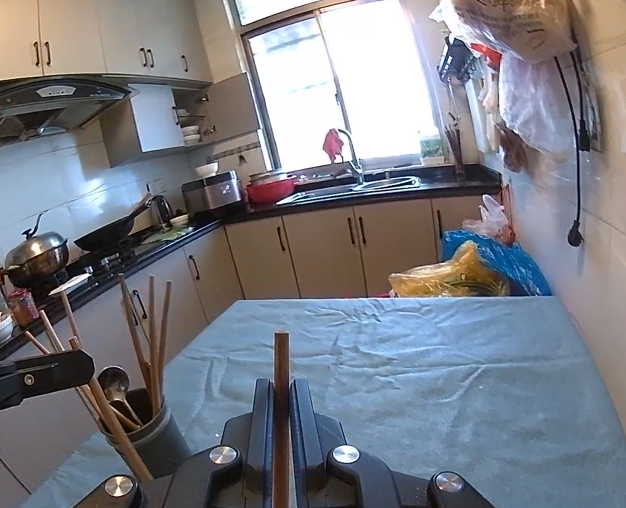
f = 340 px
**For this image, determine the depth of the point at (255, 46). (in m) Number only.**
2.1

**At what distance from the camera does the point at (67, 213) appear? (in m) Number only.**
1.4

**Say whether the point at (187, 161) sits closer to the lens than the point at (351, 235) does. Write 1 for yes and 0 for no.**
0

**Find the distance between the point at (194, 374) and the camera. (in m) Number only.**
0.5

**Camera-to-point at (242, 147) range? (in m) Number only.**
2.2

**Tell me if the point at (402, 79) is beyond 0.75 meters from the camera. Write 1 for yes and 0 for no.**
1

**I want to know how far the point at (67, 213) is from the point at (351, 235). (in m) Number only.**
1.5

